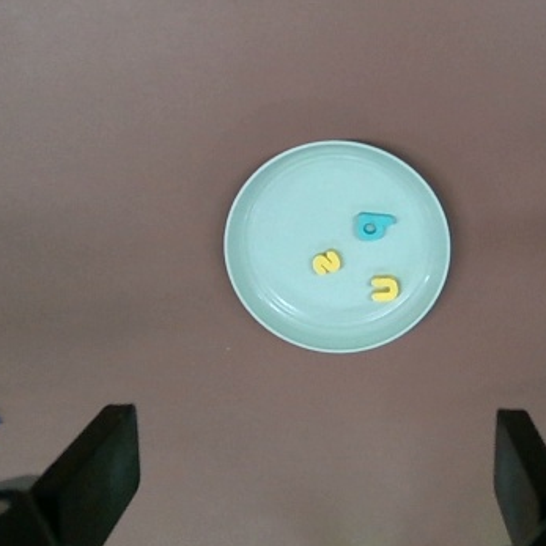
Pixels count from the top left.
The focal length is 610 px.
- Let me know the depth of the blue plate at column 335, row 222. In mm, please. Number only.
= 550
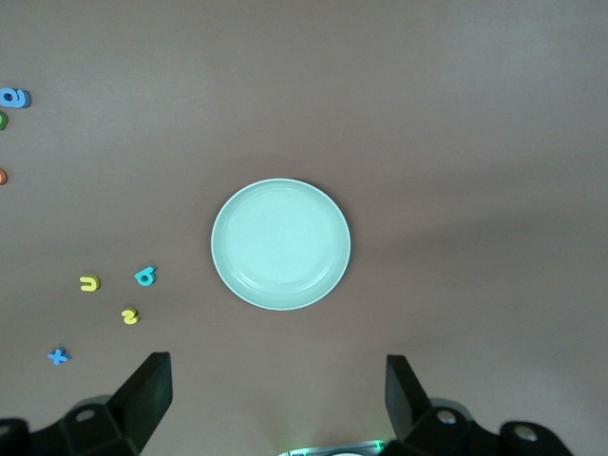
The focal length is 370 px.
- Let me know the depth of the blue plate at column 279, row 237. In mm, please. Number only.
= 543
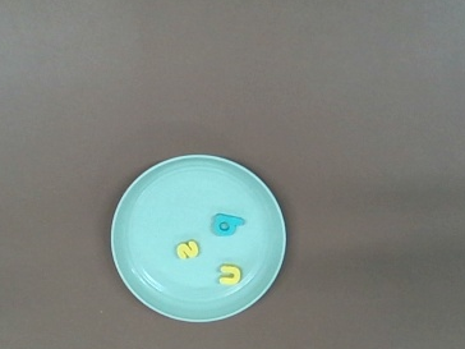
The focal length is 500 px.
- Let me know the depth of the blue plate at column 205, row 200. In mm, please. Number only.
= 572
